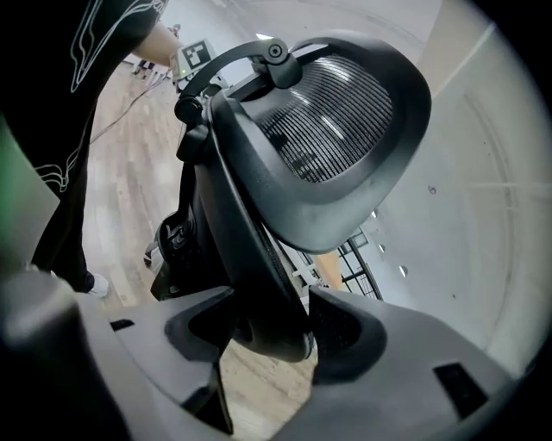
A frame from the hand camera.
Camera-to-spot at [285, 262] range (m)?
2.0
camera to the spot at [311, 275] distance pls
Give it in m.
1.9
How far is the spot at [311, 275] away from the spot at [285, 262] (m)?
0.5
